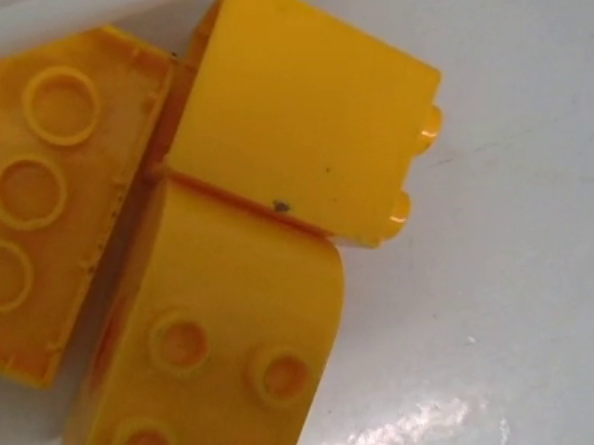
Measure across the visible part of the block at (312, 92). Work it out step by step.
Physical span ≈ 3.1 cm
Endpoints: (265, 205), (342, 22)
Span in pixels = √((342 - 265)² + (205 - 22)²) = 199 px
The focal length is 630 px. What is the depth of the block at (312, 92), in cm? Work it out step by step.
Distance from the camera = focal length · physical span / span in pixels = 630 · 3.1 / 199 = 9.8 cm
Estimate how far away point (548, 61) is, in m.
0.143
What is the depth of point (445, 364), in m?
0.147
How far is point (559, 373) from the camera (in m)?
0.155
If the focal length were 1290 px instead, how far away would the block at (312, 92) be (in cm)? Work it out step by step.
Distance from the camera = focal length · physical span / span in pixels = 1290 · 3.1 / 199 = 20.1 cm
